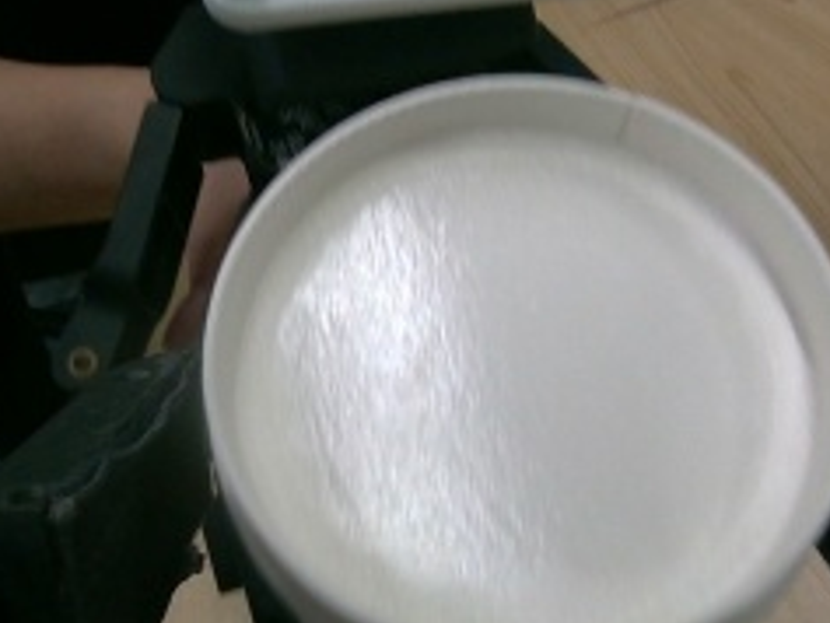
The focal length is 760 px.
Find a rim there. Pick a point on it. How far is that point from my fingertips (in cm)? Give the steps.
Where the fingertips would meet: at (496, 394), depth ≈ 11.2 cm
Rim there: at (537, 386), depth ≈ 8.4 cm
Ahead = object depth - fingertip depth = 8.4 - 11.2 = -2.8 cm
Right of the fingertips ≈ 0.2 cm
Down from the fingertips ≈ -0.2 cm
Straight-line distance = √(ahead² + right² + down²) = √((-2.8)² + 0.2² + (-0.2)²) = 2.8 cm
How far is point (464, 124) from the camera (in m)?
0.095
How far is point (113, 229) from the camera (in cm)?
13.6
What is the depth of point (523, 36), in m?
0.135
